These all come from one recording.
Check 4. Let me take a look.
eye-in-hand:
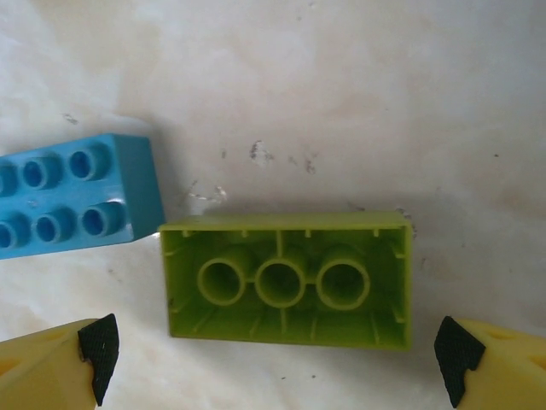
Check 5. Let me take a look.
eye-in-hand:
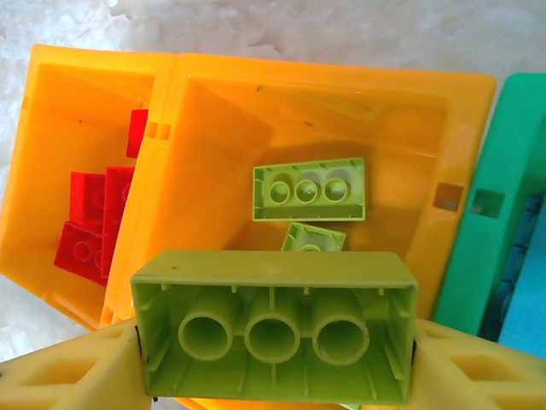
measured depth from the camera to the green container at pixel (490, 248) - 8.8 cm
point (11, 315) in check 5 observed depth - 34.3 cm
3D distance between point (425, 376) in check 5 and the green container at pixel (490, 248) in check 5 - 3.9 cm
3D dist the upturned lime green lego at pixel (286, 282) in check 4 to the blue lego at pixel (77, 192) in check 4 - 6.7 cm
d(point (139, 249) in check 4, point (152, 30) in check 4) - 7.2 cm
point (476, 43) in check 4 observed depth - 8.9 cm
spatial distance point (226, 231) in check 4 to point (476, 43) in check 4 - 8.6 cm
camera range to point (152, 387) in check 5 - 8.2 cm
